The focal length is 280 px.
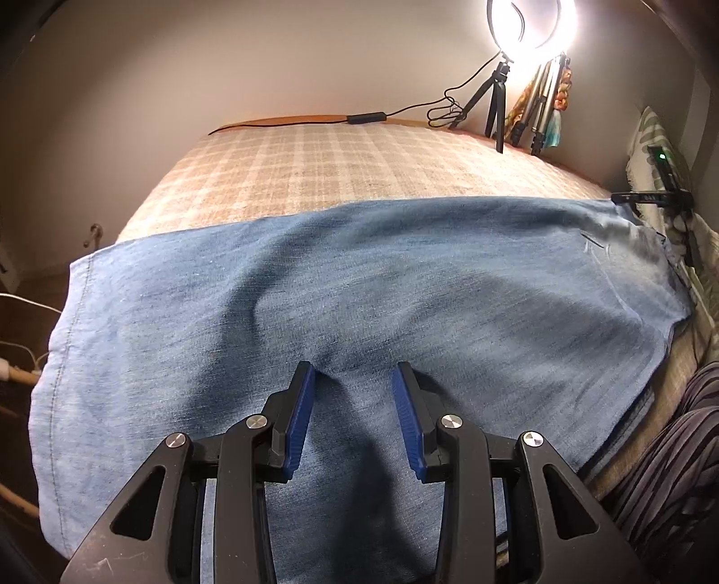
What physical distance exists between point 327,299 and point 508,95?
63.9cm

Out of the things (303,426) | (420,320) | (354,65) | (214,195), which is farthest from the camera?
(354,65)

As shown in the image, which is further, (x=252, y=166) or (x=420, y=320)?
(x=252, y=166)

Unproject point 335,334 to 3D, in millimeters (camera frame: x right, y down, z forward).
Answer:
(-9, 17, 128)

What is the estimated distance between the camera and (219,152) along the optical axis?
0.324 metres

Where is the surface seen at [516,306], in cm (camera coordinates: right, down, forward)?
(9.3, 0.5, 14.0)

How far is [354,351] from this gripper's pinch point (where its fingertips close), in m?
0.013

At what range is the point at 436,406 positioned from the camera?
0.083m

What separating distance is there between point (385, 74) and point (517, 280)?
1.542 ft

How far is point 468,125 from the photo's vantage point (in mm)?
479

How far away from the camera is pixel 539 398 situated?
0.108 metres

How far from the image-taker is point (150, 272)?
14.3 cm

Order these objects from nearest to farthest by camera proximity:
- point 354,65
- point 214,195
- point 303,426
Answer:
1. point 303,426
2. point 214,195
3. point 354,65

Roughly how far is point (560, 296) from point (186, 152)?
632 millimetres

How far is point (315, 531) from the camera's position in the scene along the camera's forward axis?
7.5 cm

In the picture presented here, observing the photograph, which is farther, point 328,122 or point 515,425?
point 328,122

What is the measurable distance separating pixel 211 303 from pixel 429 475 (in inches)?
4.98

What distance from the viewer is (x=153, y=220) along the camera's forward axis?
211 mm

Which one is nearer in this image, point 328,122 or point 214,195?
point 214,195

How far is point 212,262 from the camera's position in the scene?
15.2 cm

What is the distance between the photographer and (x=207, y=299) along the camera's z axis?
0.440 ft

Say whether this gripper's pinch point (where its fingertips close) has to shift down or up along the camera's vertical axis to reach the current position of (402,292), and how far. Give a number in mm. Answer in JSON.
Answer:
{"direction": "up", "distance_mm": 37}

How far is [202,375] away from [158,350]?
33mm

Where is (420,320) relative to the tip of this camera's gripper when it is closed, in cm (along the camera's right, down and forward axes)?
(3.2, -2.3, 0.0)

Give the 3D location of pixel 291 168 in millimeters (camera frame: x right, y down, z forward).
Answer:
(-70, -143, 281)

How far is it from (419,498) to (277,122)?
21.05 inches

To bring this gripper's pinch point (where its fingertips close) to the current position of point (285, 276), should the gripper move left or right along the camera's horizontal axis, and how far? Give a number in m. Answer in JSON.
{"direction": "left", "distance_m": 0.037}
